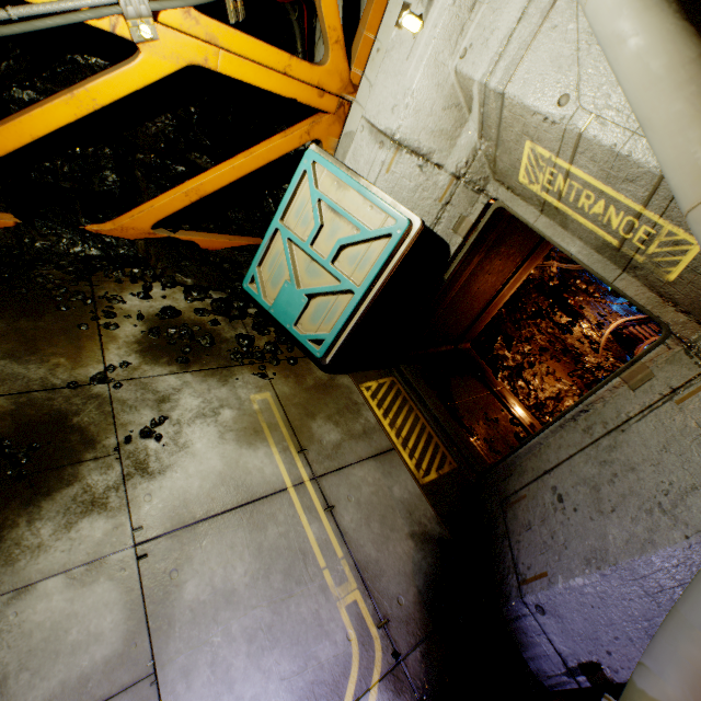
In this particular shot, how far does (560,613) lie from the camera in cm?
270

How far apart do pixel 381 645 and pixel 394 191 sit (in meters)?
4.15

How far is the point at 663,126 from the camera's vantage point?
182 cm

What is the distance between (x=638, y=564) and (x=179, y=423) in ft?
11.9

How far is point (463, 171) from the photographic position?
352 centimetres

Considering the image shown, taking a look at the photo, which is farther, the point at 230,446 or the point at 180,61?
the point at 180,61

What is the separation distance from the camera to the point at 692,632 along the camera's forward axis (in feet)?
5.60

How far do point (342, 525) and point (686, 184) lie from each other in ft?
10.8

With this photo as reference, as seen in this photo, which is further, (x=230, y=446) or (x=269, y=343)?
(x=269, y=343)

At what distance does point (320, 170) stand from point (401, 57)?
4.18 ft

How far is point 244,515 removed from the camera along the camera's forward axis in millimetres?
2896

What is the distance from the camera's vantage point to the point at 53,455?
2662 millimetres

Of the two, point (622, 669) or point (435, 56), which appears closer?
point (622, 669)

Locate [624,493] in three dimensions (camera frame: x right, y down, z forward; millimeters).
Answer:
(1946, 1014, 2486)

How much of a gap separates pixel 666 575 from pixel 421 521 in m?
1.85

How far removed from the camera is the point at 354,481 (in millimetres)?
3516

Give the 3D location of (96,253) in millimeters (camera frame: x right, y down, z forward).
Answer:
(-3055, -1168, 4223)

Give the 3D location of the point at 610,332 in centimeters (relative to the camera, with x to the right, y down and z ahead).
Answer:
(700, -49, 944)

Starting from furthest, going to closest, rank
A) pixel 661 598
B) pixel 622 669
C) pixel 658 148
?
pixel 622 669, pixel 661 598, pixel 658 148

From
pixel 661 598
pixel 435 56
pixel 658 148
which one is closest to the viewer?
pixel 658 148

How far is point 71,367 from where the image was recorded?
3.19 meters

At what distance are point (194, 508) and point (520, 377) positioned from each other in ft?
17.1

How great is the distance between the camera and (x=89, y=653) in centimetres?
205
